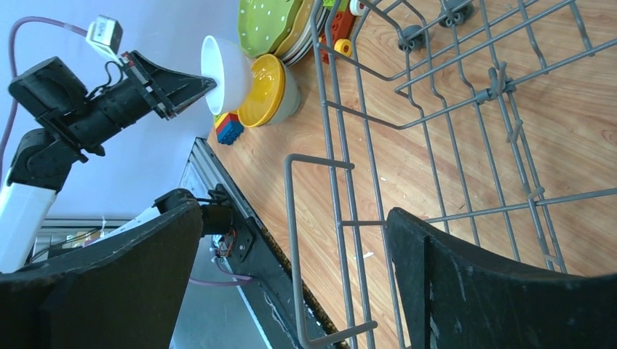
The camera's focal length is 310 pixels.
At what distance from the camera does point (340, 39) appear? No need to be exact. Tell me briefly.
Approximately 0.46m.
how much further is the yellow bowl seen at (269, 87) than the white bowl seen at (227, 73) from the cam
No need to be exact. Tell me briefly.
I'd say 0.11m.
Tell me the distance between the camera and point (241, 326). No need to be exact. Tell me briefly.
Roughly 0.60m from the viewpoint.
How far from the camera would you say the lime-green dotted plate seen at (265, 22) is? No need to be exact. Tell me briefly.
0.55m.
Quick one: depth of point (551, 222)? No need to be exact. Tell me briefly.
Depth: 0.27m.
I wonder if point (353, 256) is further away from the camera than point (435, 326).
yep
Going by depth from the camera, is point (463, 242) the nearer one relative to point (290, 203)?
yep
